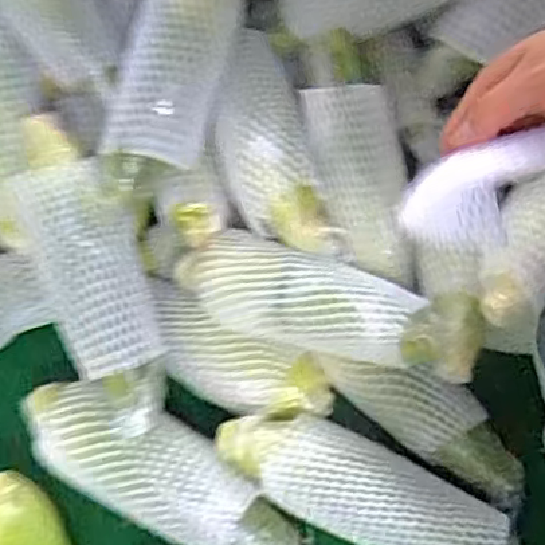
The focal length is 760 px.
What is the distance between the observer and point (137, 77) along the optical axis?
1.945 ft

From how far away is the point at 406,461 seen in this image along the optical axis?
0.594m

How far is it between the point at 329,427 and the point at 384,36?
1.039ft

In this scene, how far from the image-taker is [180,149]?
601 mm

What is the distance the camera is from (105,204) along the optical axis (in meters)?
0.609

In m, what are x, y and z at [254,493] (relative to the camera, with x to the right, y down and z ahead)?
(-0.012, 0.165, 0.599)

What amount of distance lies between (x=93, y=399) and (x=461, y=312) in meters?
0.292

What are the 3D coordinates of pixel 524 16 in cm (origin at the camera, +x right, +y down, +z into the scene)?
(19.7, -20.1, 56.9)

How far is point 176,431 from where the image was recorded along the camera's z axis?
622 mm

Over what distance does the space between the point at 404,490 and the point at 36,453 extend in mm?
287

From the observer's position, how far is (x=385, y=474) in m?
0.580

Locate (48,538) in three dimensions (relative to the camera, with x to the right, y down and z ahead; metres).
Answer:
(-0.162, 0.194, 0.604)

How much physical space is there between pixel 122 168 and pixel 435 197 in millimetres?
296

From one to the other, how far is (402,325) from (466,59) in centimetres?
22.2

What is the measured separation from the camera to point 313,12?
0.598m

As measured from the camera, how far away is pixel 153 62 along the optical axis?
1.940 ft

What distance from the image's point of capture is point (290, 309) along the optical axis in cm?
58.1

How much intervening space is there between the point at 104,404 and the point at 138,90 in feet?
0.796
